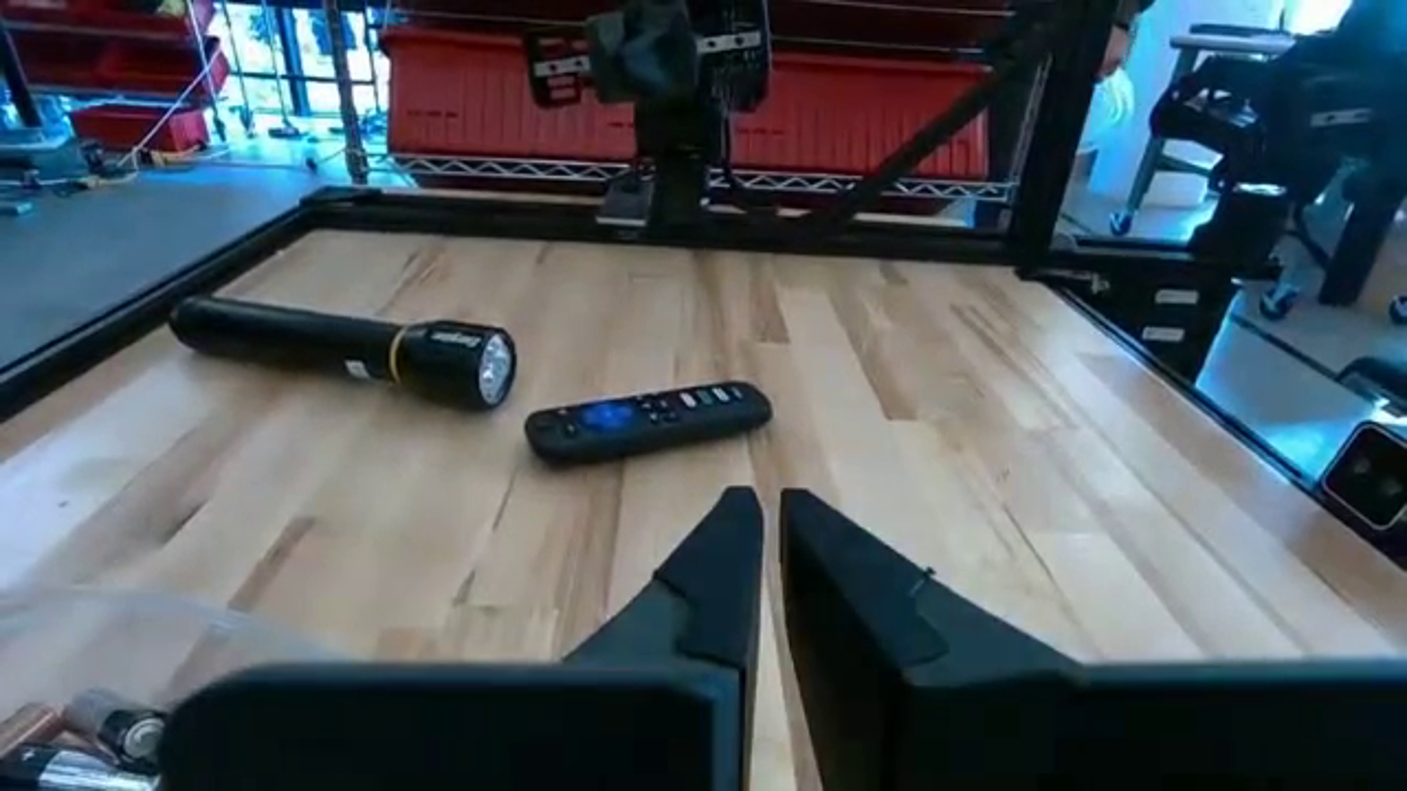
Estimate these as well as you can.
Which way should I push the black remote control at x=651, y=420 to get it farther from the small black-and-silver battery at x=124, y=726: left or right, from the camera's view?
Right

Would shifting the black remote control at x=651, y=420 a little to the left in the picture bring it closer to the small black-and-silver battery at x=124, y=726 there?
Yes

